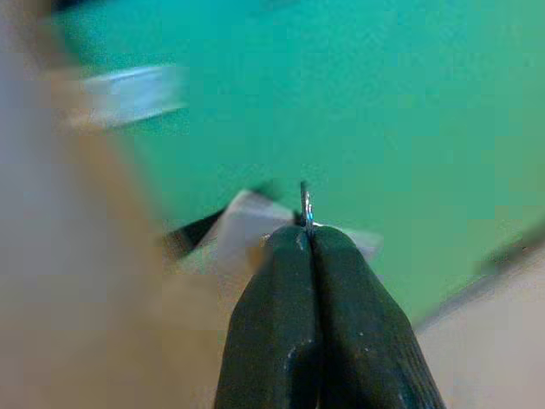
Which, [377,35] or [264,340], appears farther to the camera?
[377,35]

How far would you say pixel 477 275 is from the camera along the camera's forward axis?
0.365 meters

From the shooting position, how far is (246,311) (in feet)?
0.216

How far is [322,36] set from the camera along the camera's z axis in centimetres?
20.9

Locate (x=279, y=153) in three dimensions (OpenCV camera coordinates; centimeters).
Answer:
(0.4, -3.1, 21.7)

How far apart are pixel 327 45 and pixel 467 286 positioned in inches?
11.50

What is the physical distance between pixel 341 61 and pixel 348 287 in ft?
0.617

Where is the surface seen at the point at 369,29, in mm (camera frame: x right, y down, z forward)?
(61, -110, 221)

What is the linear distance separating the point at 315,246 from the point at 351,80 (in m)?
0.175

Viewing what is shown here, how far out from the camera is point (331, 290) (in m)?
0.067

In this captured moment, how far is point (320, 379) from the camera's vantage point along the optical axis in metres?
0.061

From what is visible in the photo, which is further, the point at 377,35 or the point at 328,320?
the point at 377,35

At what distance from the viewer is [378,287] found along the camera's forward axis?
0.068 metres

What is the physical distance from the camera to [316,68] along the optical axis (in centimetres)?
21.4

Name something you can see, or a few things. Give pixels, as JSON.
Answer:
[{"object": "thin metal key ring", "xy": [307, 203]}]

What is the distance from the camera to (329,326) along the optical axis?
0.062 meters

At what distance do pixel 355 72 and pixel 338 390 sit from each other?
0.685ft
